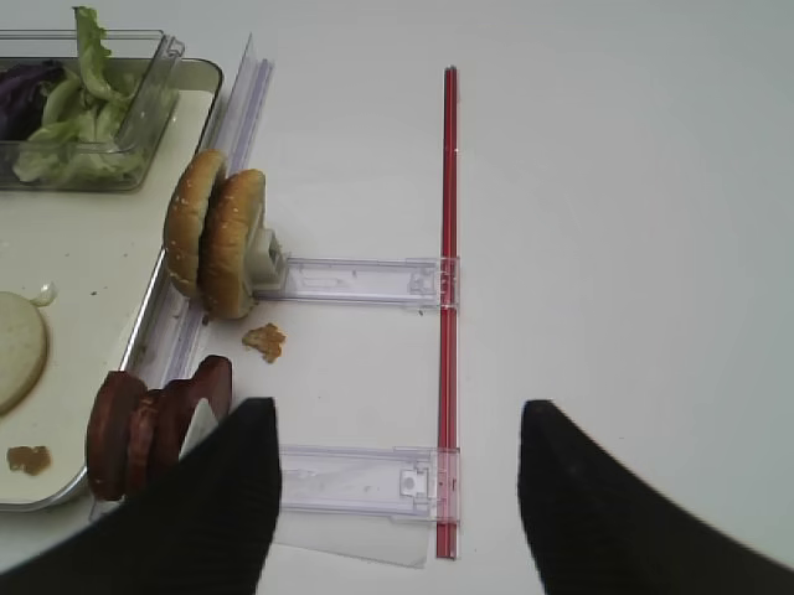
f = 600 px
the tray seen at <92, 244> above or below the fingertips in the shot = above
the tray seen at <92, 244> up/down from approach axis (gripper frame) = 6 cm down
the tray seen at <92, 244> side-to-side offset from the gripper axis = 21 cm to the left
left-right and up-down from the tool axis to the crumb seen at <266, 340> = 8 cm to the left, then 10 cm down
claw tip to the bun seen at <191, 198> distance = 24 cm
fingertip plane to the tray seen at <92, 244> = 30 cm
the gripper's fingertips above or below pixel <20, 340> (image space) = below
